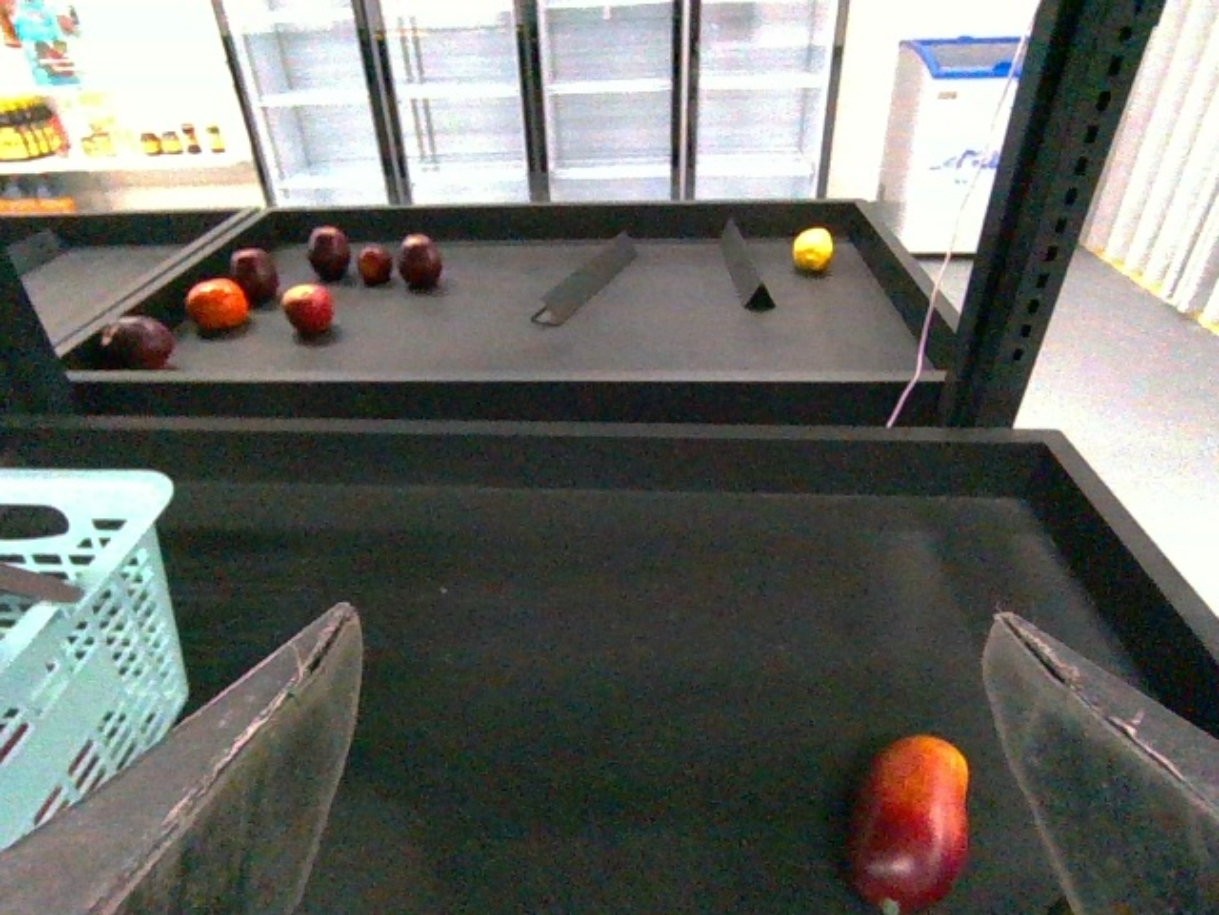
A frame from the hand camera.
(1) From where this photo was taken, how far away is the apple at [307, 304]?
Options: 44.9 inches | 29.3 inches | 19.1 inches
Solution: 44.9 inches
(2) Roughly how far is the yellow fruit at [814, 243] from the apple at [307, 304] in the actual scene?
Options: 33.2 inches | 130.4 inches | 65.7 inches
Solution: 33.2 inches
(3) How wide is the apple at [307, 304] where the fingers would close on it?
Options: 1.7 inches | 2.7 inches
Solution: 2.7 inches
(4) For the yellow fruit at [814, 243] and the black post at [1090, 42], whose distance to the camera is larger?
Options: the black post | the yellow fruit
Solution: the yellow fruit
